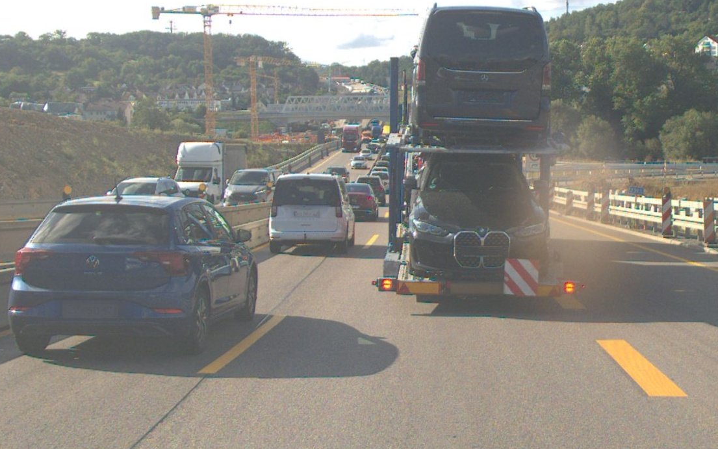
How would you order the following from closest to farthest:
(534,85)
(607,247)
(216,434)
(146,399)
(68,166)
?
(216,434) < (146,399) < (534,85) < (607,247) < (68,166)

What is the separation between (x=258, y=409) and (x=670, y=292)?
9713 mm

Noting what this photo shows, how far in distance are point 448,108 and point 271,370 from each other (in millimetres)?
5398

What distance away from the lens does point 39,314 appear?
9.23 m

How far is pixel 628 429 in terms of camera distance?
674 cm

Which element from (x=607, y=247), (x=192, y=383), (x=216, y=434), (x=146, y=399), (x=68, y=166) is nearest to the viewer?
(x=216, y=434)

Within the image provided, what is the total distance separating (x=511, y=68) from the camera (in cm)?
1323

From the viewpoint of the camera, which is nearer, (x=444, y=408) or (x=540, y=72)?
(x=444, y=408)

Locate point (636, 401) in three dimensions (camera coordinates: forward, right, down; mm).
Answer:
(7613, 2039, 1247)

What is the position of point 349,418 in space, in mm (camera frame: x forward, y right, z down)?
(7191, -61, 1252)

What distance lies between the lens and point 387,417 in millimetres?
7254

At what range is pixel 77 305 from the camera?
9288 mm

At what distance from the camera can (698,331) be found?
37.4 feet

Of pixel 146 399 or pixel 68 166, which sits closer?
pixel 146 399

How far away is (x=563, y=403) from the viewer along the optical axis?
7.54m

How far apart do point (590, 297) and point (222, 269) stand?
252 inches

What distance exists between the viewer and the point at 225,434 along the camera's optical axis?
686cm

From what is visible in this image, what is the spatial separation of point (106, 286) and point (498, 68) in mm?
6110

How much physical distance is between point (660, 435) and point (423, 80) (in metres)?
7.59

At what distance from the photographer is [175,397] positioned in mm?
8113

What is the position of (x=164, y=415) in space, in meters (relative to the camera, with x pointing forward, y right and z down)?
(7.29, -1.31, 1.23)

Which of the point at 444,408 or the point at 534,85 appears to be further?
the point at 534,85

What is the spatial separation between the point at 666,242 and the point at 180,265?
74.5 feet
